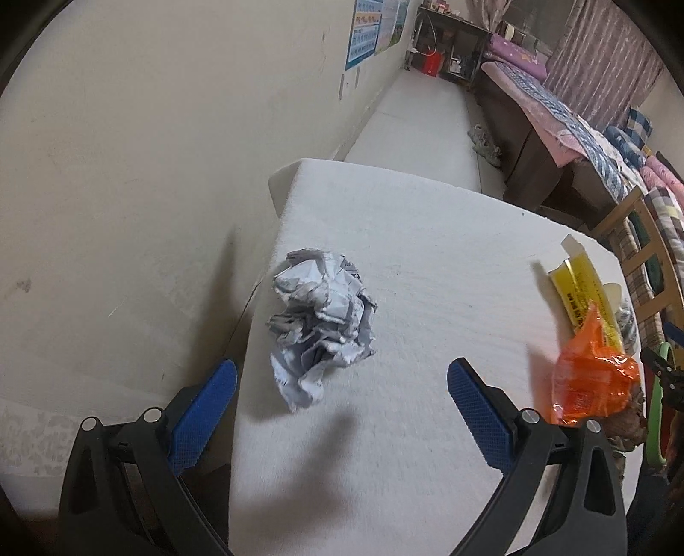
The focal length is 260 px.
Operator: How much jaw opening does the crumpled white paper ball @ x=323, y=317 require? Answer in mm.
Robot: Something like 51 millimeters.
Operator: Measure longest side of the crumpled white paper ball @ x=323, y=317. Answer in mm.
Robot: Roughly 78 millimeters.
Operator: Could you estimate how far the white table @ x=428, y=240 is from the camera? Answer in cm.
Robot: About 20.9 centimeters.
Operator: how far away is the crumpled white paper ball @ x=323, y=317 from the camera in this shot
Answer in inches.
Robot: Its depth is about 4.3 inches.
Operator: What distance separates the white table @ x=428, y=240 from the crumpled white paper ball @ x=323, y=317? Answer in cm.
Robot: Roughly 13.8 centimeters.
